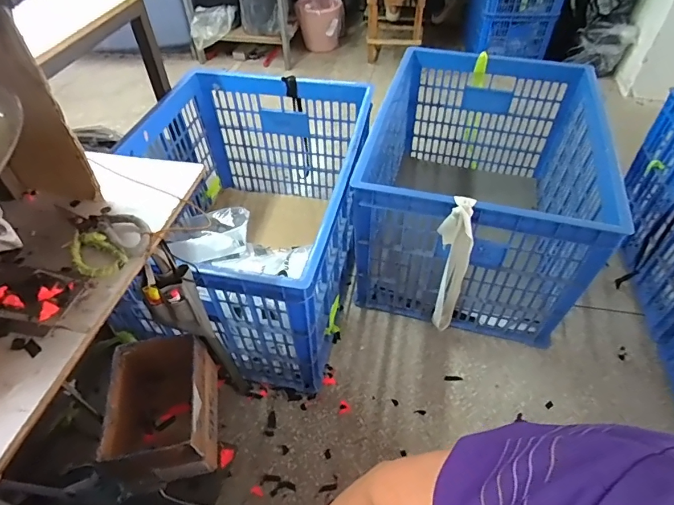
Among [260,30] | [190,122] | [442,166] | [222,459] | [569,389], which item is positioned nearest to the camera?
[222,459]

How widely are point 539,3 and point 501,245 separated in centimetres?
166.3

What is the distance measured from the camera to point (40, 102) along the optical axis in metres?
0.54

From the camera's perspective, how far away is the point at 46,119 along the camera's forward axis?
1.841ft

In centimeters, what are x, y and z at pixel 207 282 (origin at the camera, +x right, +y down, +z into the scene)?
(-26.4, 6.1, 86.6)

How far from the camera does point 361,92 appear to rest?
4.236 feet

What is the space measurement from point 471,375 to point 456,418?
136mm

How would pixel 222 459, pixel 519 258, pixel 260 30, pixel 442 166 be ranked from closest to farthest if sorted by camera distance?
pixel 222 459
pixel 519 258
pixel 442 166
pixel 260 30

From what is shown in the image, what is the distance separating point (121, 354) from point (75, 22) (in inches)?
35.64

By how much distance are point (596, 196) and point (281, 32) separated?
1.83 m

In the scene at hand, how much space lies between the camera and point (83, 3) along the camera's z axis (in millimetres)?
1138

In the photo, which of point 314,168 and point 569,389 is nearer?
point 569,389

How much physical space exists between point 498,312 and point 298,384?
60.4cm

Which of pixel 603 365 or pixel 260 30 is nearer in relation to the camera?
pixel 603 365

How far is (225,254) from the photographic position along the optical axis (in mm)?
1243

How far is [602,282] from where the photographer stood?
1.37 m

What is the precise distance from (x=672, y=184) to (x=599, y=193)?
1.200ft

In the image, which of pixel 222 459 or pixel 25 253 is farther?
pixel 222 459

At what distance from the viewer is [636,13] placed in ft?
6.63

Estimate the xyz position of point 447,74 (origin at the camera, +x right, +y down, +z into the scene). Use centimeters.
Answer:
(39.6, -63.7, 149.8)

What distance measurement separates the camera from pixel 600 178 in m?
1.06

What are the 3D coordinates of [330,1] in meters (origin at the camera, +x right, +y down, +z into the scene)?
(-0.037, -1.409, 2.367)

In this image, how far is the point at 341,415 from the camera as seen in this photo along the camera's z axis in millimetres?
1118
